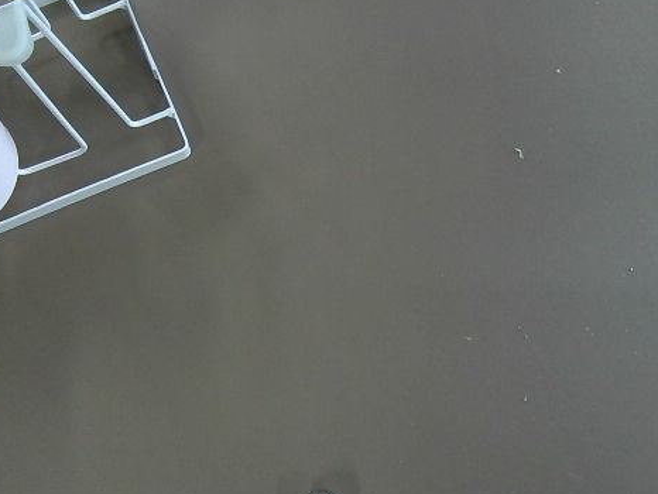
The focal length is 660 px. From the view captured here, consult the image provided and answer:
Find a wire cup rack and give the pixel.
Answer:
[16,185]

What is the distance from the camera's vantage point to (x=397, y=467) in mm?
387

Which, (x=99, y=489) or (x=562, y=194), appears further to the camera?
(x=562, y=194)

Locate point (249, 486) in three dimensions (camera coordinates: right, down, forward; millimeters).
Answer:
(-46, 138, 376)

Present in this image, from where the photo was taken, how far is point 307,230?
40.6 cm

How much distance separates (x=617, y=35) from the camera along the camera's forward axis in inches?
17.72

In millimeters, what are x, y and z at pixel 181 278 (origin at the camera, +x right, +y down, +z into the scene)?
(-89, 19, 393)

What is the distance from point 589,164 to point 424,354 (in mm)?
165

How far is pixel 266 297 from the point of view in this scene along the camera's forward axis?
1.299 ft

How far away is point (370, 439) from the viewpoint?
388mm

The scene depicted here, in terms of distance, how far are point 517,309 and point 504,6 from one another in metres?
0.202

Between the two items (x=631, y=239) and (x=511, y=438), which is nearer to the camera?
(x=511, y=438)

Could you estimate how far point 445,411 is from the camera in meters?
0.395

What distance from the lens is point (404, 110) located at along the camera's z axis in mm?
426

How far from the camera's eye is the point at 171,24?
42.0 centimetres

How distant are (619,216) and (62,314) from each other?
0.350m

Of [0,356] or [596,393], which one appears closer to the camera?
[0,356]

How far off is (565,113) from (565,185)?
0.049 metres
